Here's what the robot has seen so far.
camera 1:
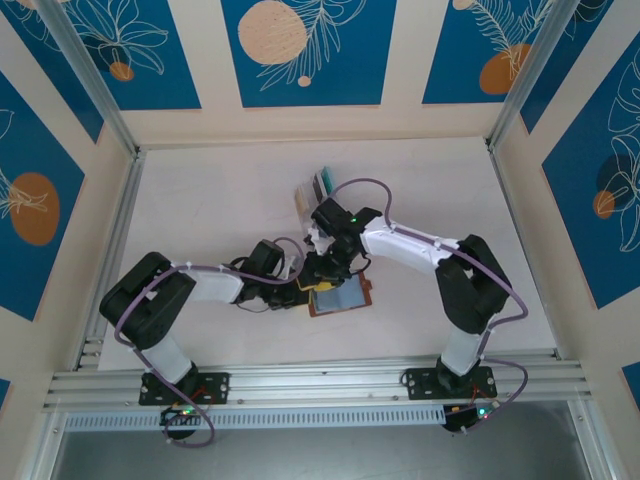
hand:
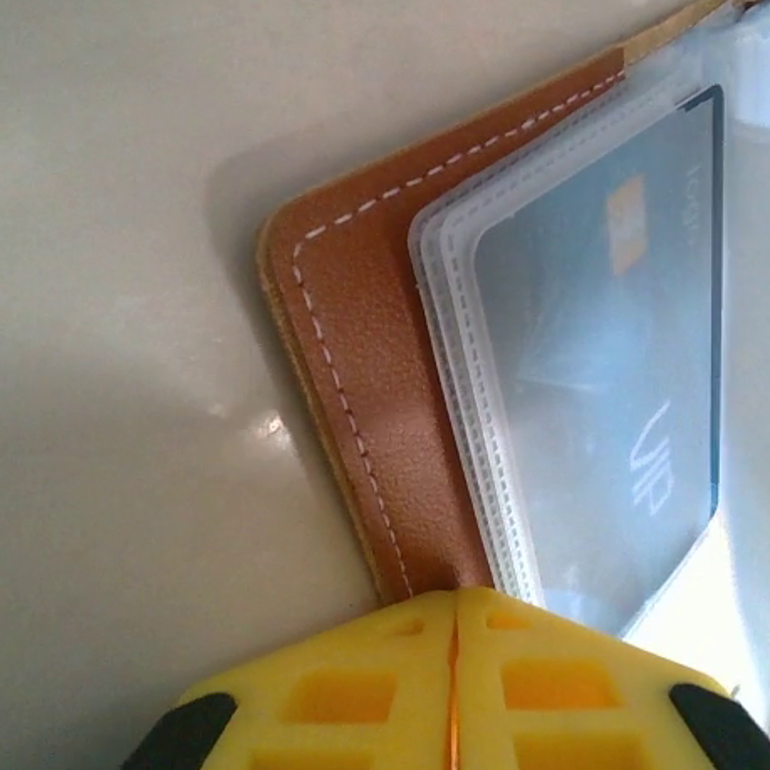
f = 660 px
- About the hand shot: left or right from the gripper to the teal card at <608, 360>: right
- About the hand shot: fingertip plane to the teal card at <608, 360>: 1 in
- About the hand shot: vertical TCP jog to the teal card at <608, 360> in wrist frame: up 1 in
